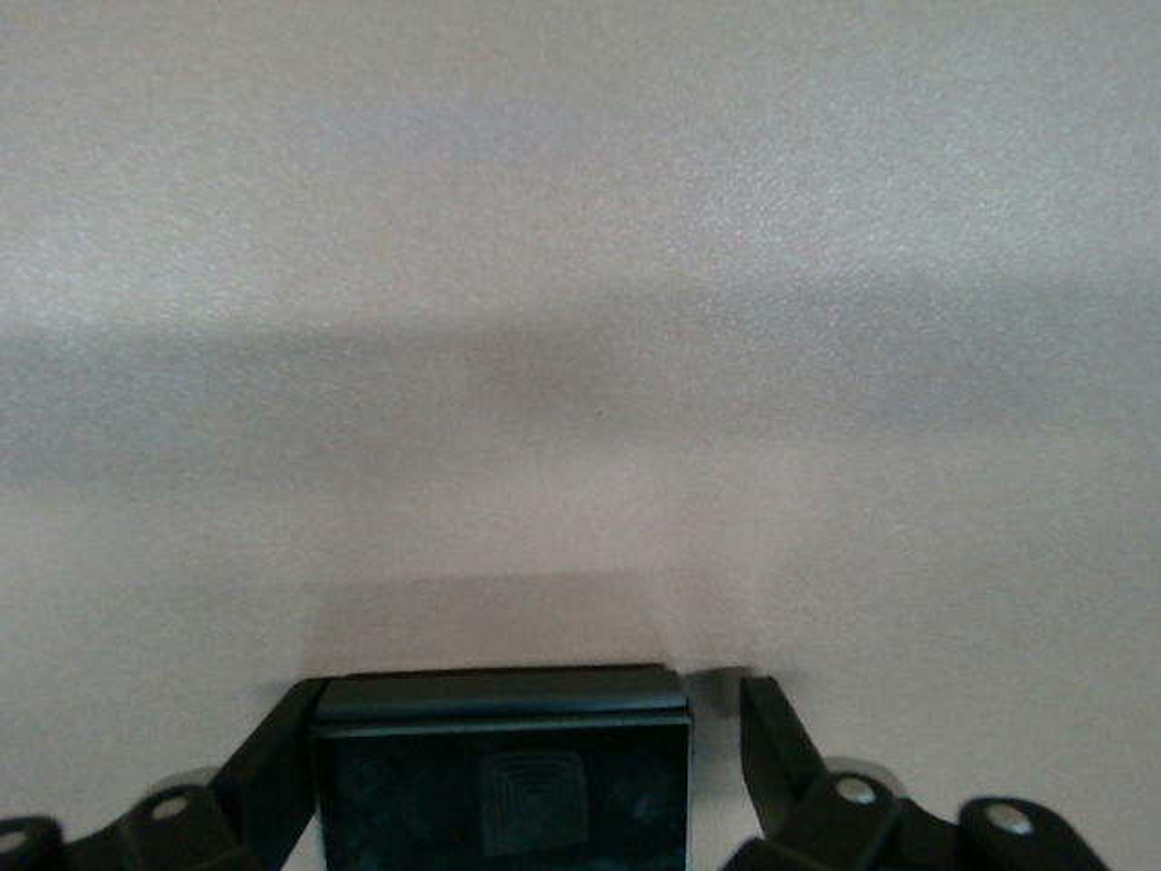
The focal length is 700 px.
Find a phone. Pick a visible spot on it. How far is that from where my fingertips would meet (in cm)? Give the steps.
Where the fingertips would meet: pixel (538, 694), depth ≈ 16.4 cm
Phone: pixel (503, 772), depth ≈ 13.0 cm
Ahead = object depth - fingertip depth = 13.0 - 16.4 = -3.4 cm
Right of the fingertips ≈ -0.4 cm
Down from the fingertips ≈ 0.2 cm
Straight-line distance = sqrt(ahead^2 + right^2 + down^2) = sqrt((-3.4)^2 + (-0.4)^2 + 0.2^2) = 3.4 cm
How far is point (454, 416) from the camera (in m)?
0.134
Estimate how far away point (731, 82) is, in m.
0.125
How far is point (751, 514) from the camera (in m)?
0.140
